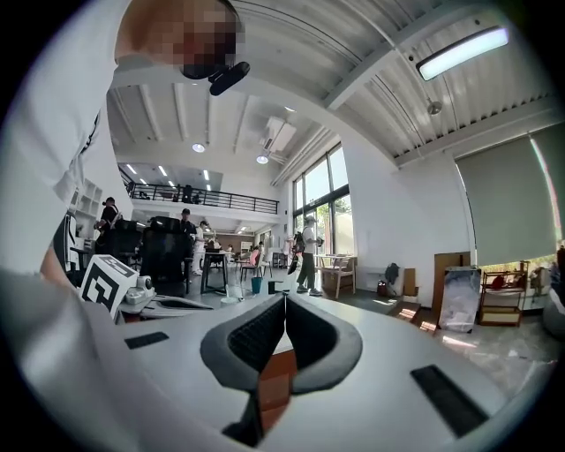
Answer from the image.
Distance of pixel (164, 256) from the lens in m? Just the number.

1.20

Compare the depth of pixel (261, 173) and pixel (225, 141). Which is farther?

pixel (261, 173)

How far is pixel (409, 214) from me, looking through this camera in m? Just the number.

2.04

Work out how far pixel (395, 173) is from the camera's viewpoint. Use m. Just the number.

2.29

If I'm looking through this camera, how far away is pixel (360, 204) in m? Just the number.

3.09

depth of pixel (370, 198)
Use m. Just the number.

2.85

